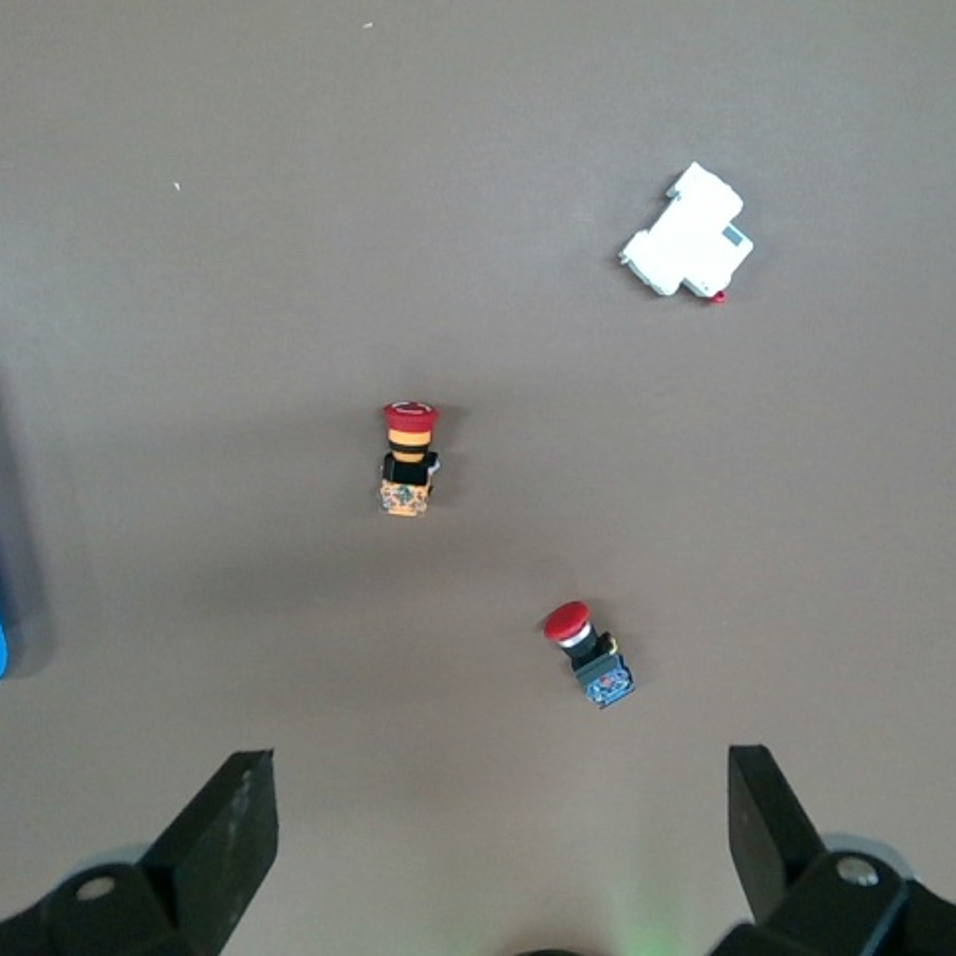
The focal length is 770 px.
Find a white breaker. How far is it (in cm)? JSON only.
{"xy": [690, 232], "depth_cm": 50.4}
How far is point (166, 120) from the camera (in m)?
0.510
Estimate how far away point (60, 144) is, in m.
0.511
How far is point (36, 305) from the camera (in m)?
0.535
